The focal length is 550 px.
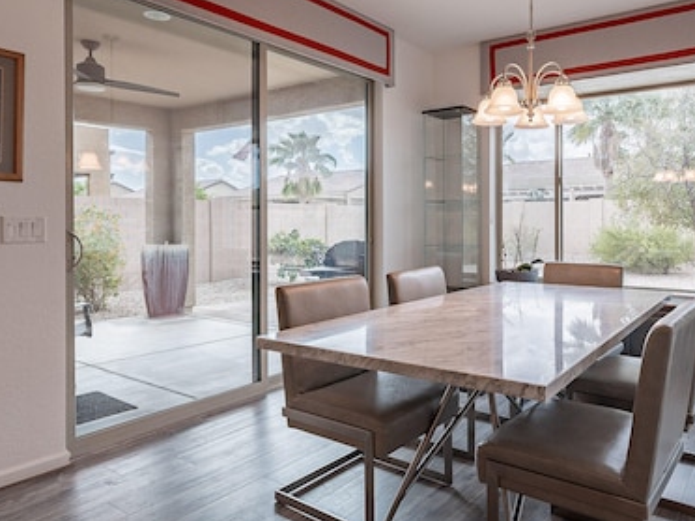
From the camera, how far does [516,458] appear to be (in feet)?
5.38

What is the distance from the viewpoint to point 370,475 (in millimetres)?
2011

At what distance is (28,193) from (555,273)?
9.52 feet

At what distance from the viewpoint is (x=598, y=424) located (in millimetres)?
1752

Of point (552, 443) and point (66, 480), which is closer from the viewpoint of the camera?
point (552, 443)

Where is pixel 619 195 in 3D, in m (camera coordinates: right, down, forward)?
(2.27, -0.54, 4.33)

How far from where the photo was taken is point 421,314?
2345 millimetres

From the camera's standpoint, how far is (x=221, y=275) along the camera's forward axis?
363cm

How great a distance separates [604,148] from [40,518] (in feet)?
14.4

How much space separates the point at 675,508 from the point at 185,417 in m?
2.55

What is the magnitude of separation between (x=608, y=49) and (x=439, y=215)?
77.6 inches

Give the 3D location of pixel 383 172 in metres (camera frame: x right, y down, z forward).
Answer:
(0.32, -0.74, 4.61)

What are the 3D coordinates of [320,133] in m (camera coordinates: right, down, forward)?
(-0.19, -0.97, 4.21)

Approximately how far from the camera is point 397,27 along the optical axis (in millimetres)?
4474

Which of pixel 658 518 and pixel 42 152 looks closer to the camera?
pixel 658 518

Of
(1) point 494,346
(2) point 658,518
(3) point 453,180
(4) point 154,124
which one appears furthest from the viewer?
(3) point 453,180

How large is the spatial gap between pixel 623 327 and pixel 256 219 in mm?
2460

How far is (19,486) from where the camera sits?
8.80 feet

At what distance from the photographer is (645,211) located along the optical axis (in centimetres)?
420

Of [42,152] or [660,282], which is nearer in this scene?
[42,152]

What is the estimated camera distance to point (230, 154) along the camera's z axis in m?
3.60

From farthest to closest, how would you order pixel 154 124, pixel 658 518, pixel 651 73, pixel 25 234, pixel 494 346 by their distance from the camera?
pixel 651 73 → pixel 154 124 → pixel 25 234 → pixel 658 518 → pixel 494 346

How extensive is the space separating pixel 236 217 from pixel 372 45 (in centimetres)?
181
